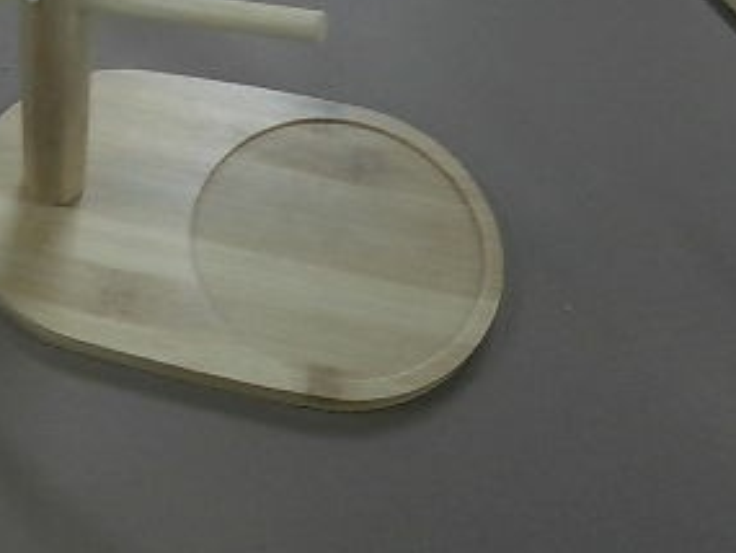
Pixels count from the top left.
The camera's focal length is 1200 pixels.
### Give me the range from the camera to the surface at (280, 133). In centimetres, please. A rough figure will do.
About 50 centimetres

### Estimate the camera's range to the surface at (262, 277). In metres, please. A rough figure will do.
About 0.47 metres

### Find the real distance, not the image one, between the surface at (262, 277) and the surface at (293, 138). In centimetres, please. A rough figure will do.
About 7 centimetres

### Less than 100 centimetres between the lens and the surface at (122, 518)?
Yes

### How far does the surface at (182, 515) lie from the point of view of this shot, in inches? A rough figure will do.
About 17 inches

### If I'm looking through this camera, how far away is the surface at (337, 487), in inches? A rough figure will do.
About 17 inches

